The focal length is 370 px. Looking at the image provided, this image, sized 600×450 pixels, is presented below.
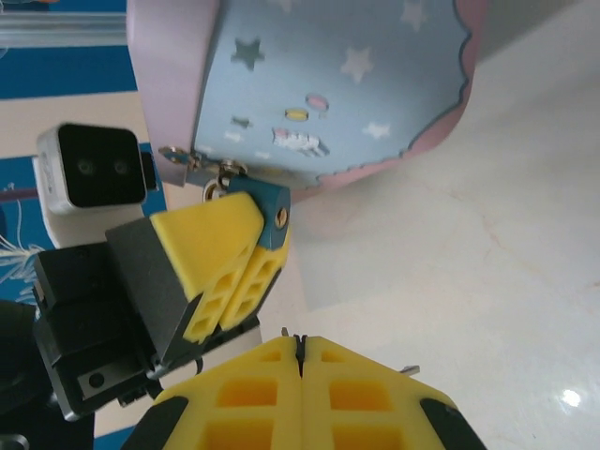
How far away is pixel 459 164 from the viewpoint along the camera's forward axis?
154 millimetres

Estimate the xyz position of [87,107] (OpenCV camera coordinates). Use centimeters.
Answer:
(-41.2, -23.1, 71.5)

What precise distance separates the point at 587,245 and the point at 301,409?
104 mm

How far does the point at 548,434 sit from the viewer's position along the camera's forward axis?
13.7 centimetres

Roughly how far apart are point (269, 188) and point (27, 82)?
0.786 m

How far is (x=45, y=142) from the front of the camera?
0.171m

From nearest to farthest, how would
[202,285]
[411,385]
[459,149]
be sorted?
[411,385] → [202,285] → [459,149]

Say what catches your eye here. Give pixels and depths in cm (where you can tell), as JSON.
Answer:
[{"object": "padlock", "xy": [273, 214], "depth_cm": 13.5}, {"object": "key", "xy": [300, 338]}]

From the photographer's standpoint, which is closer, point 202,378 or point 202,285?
point 202,378

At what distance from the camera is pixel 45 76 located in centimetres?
69.8

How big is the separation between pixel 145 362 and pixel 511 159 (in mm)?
166

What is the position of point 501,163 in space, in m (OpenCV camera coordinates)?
(0.075, -0.023, 0.136)

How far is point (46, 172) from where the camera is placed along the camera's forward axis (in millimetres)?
173

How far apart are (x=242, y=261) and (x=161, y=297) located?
1.29 inches

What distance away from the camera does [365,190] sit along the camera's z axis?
0.234 meters

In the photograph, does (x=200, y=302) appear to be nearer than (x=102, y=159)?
Yes

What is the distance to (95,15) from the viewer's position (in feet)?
2.303

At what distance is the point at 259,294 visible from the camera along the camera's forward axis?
16.9 cm
